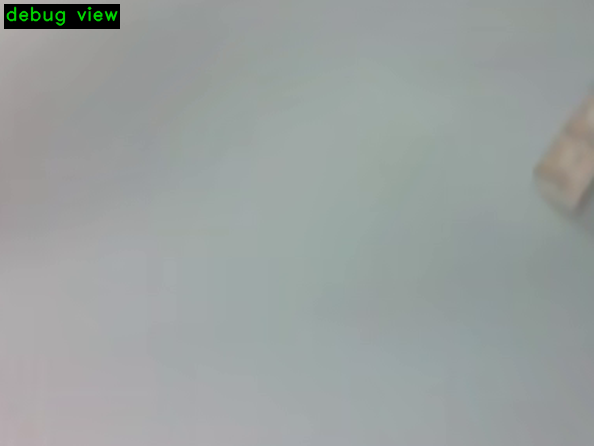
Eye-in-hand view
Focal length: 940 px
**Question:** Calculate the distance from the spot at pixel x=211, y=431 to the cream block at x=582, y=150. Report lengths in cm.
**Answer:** 13.4

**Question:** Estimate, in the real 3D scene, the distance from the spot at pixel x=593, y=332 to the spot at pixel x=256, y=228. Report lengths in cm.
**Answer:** 10.4

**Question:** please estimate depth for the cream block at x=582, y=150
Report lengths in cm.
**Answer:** 26.9

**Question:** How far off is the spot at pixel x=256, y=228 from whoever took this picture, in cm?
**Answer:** 28.8

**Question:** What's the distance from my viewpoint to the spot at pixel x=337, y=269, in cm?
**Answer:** 28.0

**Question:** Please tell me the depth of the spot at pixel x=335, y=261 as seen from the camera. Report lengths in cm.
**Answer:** 28.1

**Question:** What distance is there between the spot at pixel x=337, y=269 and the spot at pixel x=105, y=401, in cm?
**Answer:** 7.8

